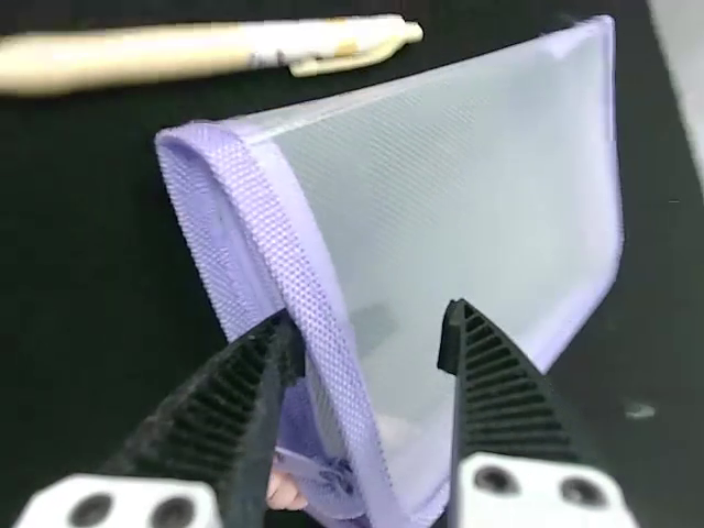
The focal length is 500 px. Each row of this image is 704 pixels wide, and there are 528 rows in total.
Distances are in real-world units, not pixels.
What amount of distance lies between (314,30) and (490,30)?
0.104m

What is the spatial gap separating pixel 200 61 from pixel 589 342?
23.4cm

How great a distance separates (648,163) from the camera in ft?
1.018

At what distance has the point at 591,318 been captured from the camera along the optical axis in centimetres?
26.9

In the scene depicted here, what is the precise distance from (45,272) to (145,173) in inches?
1.47

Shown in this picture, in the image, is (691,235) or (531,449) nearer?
(531,449)

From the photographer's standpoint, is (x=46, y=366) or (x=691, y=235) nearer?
(x=46, y=366)

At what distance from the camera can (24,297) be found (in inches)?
4.85

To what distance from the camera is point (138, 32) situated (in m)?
0.141

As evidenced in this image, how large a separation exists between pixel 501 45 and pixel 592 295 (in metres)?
0.135

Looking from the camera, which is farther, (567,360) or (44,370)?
(567,360)

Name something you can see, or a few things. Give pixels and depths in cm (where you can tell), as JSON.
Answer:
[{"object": "pouch", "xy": [473, 198]}, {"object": "pen", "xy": [199, 50], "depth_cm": 14.8}]

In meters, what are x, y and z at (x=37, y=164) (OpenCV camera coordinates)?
(-0.078, -0.024, 0.126)

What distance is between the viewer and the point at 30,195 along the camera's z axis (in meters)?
0.125

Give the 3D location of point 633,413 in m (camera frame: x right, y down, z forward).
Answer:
(0.167, 0.089, 0.289)

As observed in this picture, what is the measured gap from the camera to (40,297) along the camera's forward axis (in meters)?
0.125

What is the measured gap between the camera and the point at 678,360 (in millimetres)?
323

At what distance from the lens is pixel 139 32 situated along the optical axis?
0.462 feet
